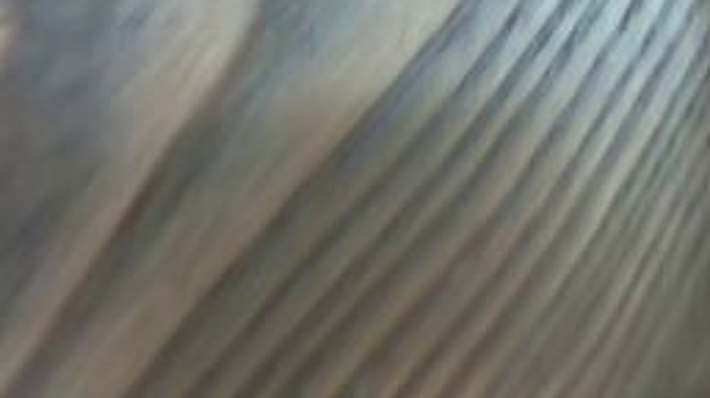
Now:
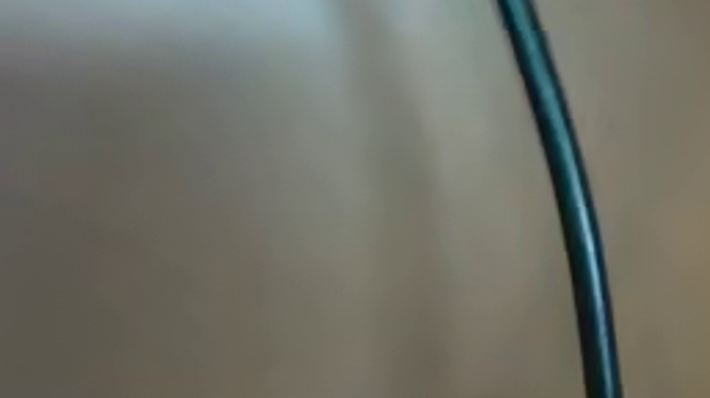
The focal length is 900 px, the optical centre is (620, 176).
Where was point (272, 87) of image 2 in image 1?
out of view
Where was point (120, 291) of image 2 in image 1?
out of view
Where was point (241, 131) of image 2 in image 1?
out of view
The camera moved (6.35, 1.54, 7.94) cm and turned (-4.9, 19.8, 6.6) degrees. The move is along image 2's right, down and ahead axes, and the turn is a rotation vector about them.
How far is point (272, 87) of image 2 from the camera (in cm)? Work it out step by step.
Same point in image 1: out of view, so can't triangulate
Estimated depth ≈ 11.1 cm
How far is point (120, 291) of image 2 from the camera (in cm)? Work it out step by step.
Same point in image 1: out of view, so can't triangulate
Estimated depth ≈ 10.5 cm
